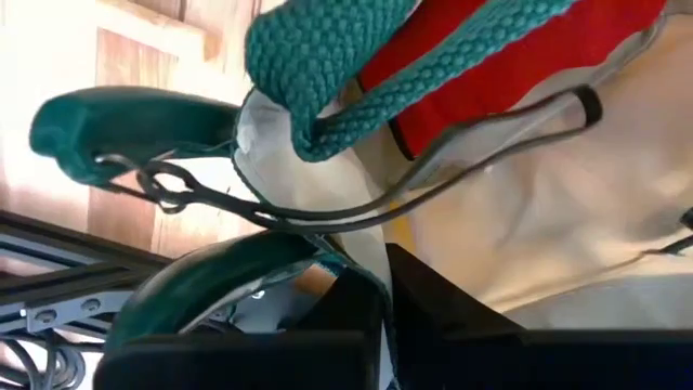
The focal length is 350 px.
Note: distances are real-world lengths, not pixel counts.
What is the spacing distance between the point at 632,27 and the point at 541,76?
44mm

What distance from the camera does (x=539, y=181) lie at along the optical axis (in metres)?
0.213

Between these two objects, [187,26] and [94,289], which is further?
[94,289]

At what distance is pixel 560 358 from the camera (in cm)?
3.6

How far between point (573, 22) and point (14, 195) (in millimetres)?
349

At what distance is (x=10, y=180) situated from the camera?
0.229 meters

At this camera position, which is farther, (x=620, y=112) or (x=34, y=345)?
(x=34, y=345)

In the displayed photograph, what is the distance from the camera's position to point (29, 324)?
204 mm

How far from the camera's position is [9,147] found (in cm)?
21.9

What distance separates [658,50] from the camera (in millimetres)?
178

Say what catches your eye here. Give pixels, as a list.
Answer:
- green pruner handle (292,260)
- red cloth (509,54)

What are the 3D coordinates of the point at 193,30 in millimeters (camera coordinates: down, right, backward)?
(-88, -87, -188)

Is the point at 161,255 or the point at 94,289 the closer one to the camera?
the point at 94,289

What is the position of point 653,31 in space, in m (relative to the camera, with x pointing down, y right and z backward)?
(-0.080, 0.148, -0.172)

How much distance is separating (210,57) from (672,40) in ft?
0.790

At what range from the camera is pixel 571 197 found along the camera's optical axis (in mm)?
216

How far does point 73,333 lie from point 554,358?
332 millimetres

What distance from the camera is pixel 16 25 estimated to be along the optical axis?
0.189 meters
